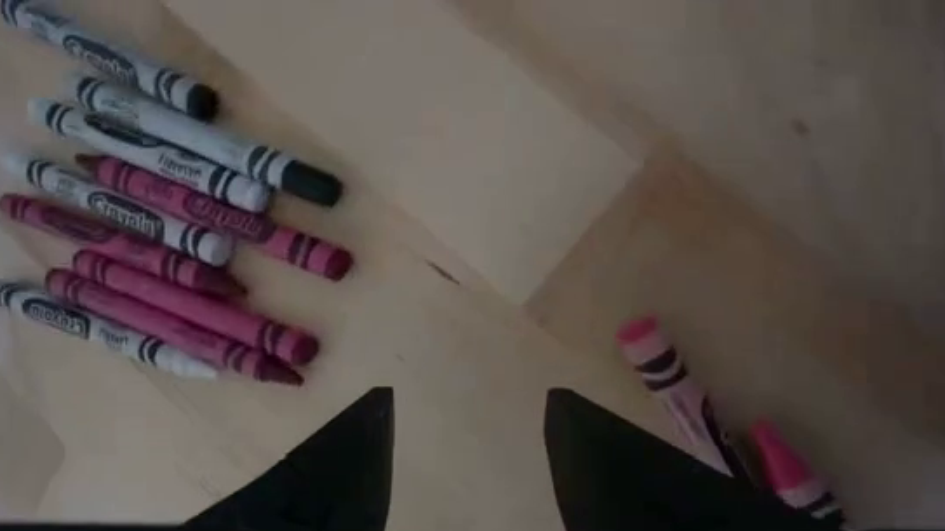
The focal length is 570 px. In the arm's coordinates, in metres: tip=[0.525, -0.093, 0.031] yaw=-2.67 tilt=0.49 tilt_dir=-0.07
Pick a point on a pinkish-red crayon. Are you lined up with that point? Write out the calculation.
Pinkish-red crayon: pixel (214, 349)
Going straight down, the gripper lands at: (512, 390)
Offset right in the picture ≈ -0.080 m
Offset up in the picture ≈ 0.007 m
Picture right, in the arm's axes = (cos(yaw), sin(yaw)) = (cos(-2.67), sin(-2.67)) = (-0.891, -0.454)
Picture up, in the arm's axes = (-sin(yaw), cos(yaw)) = (0.454, -0.891)
Move = offset right × picture right + offset up × picture up = -0.080 × (-0.891, -0.454) + 0.007 × (0.454, -0.891) = (0.074, 0.030) m
Target = tip + move = (0.525, -0.093) + (0.074, 0.030) = (0.599, -0.063) m
Length of the move = √(0.074² + 0.030²) = 0.080 m
Lined up (within 0.02 m)? 0.080 ≥ 0.02, so no
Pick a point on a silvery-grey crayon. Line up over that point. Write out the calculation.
Silvery-grey crayon: pixel (260, 162)
Going straight down, the gripper lands at: (512, 390)
Offset right in the picture ≈ -0.061 m
Offset up in the picture ≈ 0.055 m
Picture right, in the arm's axes = (cos(yaw), sin(yaw)) = (cos(-2.67), sin(-2.67)) = (-0.891, -0.454)
Picture up, in the arm's axes = (-sin(yaw), cos(yaw)) = (0.454, -0.891)
Move = offset right × picture right + offset up × picture up = -0.061 × (-0.891, -0.454) + 0.055 × (0.454, -0.891) = (0.079, -0.021) m
Target = tip + move = (0.525, -0.093) + (0.079, -0.021) = (0.604, -0.114) m
Length of the move = √(0.079² + (-0.021)²) = 0.082 m
Lined up to begin with (within 0.02 m)? 0.082 ≥ 0.02, so no
